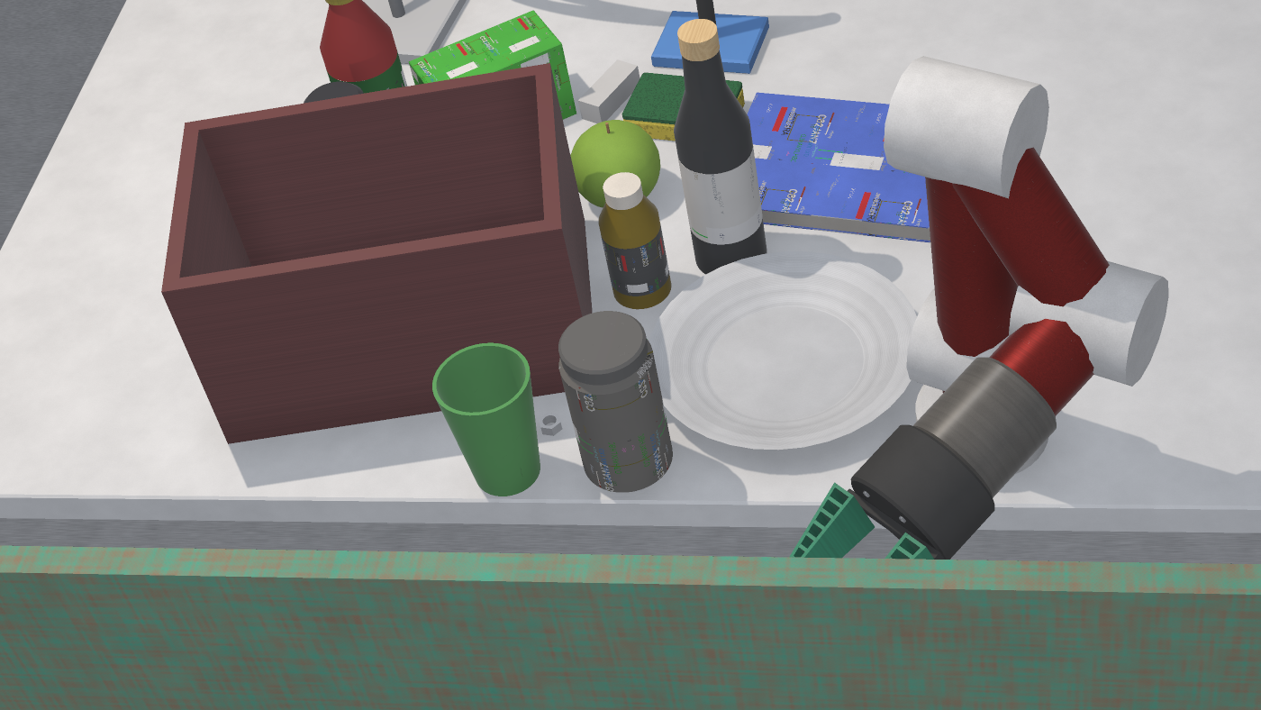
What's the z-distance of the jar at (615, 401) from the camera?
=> 1.41 m
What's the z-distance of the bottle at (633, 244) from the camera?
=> 1.58 m
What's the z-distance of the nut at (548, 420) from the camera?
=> 1.55 m
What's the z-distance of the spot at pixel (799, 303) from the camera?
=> 1.60 m
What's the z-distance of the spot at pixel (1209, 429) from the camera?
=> 1.45 m
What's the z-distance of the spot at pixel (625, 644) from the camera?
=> 1.15 m
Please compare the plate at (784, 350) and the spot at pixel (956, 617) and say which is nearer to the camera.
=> the spot at pixel (956, 617)
